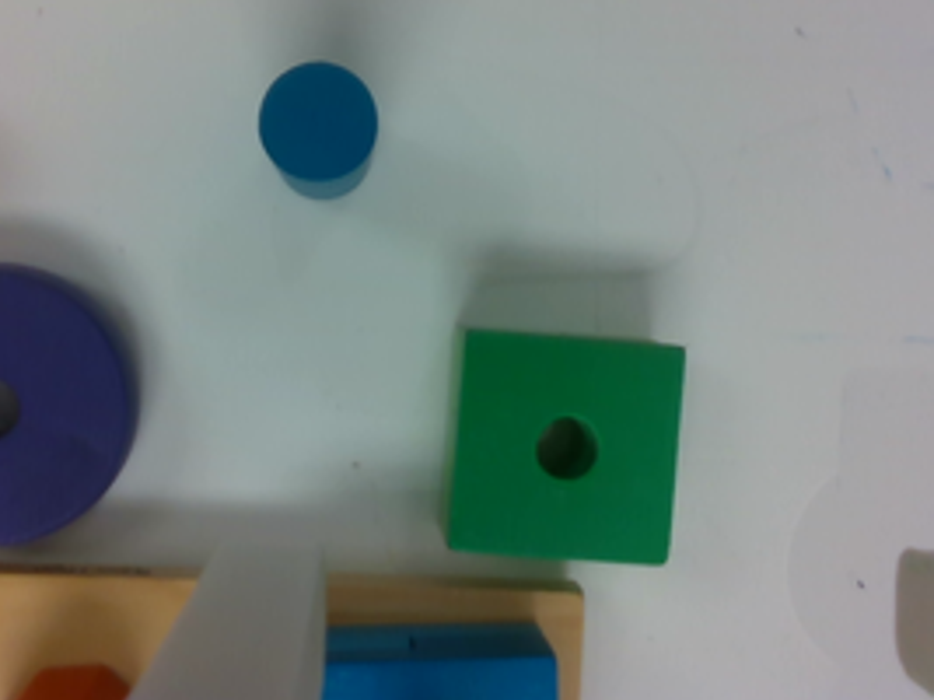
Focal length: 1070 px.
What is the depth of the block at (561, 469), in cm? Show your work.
Real size: about 6.1 cm
Edges: (554, 559), (573, 336)
Size in pixels = sqrt((573 - 554)^2 + (559 - 336)^2) = 224 px
Distance from the camera = focal length * real size / size in pixels = 1070 * 6.1 / 224 = 29.1 cm
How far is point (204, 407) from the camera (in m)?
0.317
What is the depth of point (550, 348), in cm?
29.0
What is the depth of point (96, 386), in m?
0.298
